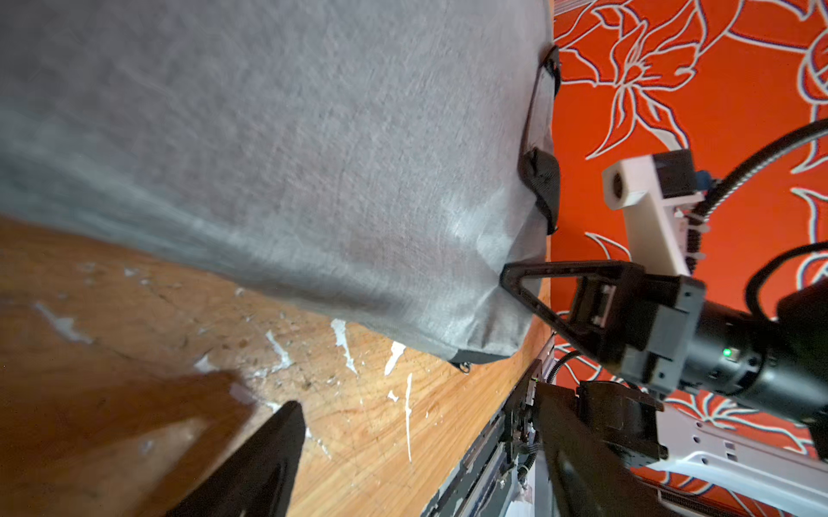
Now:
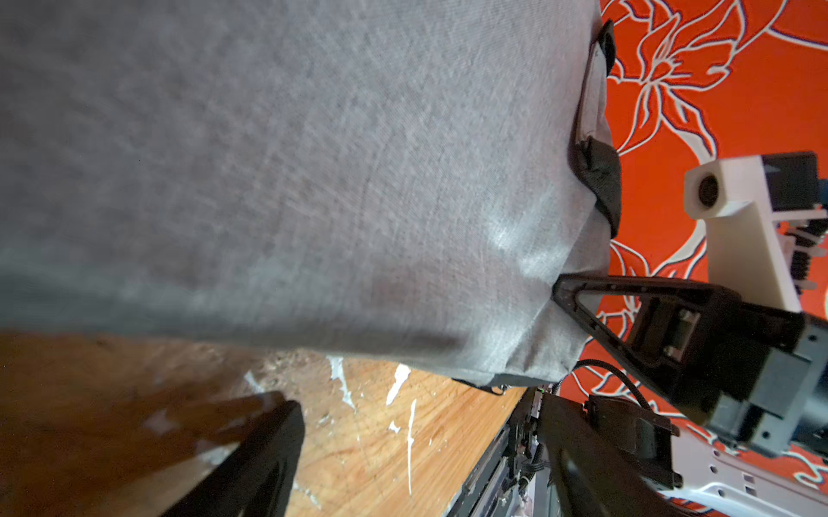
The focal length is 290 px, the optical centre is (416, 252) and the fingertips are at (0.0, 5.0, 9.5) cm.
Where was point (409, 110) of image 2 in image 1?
[374, 120]
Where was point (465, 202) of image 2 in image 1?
[424, 194]
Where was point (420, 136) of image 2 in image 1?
[383, 140]
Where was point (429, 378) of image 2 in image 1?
[423, 355]
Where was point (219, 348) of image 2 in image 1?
[246, 308]
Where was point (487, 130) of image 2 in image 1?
[443, 137]
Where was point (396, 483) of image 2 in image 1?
[396, 448]
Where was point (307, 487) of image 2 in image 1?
[319, 437]
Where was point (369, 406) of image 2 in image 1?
[370, 373]
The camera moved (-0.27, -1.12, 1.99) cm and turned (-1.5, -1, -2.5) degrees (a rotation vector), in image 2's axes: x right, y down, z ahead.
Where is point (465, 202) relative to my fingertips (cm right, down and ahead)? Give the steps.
In image 1: (424, 194)
Lens distortion: small, but non-square pixels can throw off triangulation
Depth by eye ~ 10.2 cm
Right of the camera ~ 1.7 cm
Down from the camera ~ -1.6 cm
From the fingertips = (right, down, depth) - fingertips = (1.7, -1.6, 10.2) - (0.0, 5.0, 9.5) = (1.7, -6.6, 0.7) cm
Is that point where the fingertips would close? no
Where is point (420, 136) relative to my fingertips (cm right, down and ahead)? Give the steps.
In image 1: (383, 140)
Lens distortion: small, but non-square pixels can throw off triangulation
Depth by eye ~ 8.2 cm
Right of the camera ~ 0.1 cm
Down from the camera ~ -3.0 cm
From the fingertips = (right, down, depth) - fingertips = (0.1, -3.0, 8.2) - (0.0, 5.0, 9.5) = (0.1, -8.0, -1.3) cm
Is that point where the fingertips would close? no
